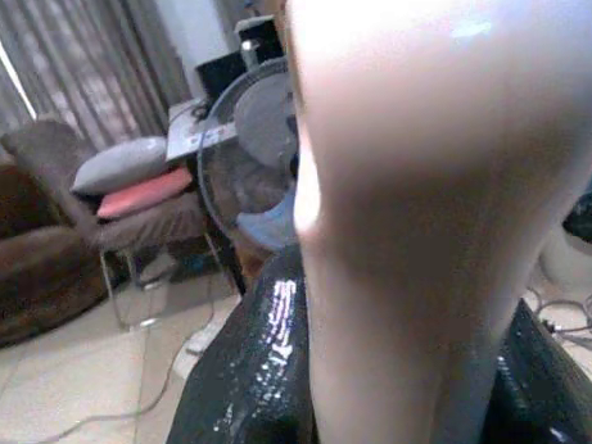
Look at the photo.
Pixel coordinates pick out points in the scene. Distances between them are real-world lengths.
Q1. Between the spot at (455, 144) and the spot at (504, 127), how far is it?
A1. 0.5 cm

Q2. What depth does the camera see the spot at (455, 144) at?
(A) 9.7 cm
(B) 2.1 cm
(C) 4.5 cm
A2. (C) 4.5 cm

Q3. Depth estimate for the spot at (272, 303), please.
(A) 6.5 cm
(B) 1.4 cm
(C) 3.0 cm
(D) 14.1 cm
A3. (A) 6.5 cm

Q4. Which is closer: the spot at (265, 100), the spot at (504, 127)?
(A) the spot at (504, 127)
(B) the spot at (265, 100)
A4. (A) the spot at (504, 127)

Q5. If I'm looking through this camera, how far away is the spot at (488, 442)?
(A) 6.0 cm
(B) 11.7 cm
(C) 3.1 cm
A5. (A) 6.0 cm

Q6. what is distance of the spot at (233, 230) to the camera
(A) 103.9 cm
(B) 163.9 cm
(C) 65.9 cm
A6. (A) 103.9 cm

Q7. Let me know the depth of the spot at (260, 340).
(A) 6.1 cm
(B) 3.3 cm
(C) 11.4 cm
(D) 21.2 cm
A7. (A) 6.1 cm

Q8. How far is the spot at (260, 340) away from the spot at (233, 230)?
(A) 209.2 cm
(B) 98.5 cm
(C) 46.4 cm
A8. (B) 98.5 cm

